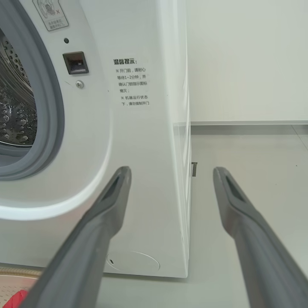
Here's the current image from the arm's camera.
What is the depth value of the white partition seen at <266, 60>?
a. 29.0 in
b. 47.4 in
a.

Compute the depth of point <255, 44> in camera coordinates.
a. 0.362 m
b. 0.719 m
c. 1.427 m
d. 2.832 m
b.

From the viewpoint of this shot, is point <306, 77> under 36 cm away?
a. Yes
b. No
b.

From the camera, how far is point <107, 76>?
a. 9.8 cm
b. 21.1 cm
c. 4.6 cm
b.

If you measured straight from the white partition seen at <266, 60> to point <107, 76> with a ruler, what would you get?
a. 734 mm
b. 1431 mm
a.

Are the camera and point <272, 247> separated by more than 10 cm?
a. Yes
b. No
b.

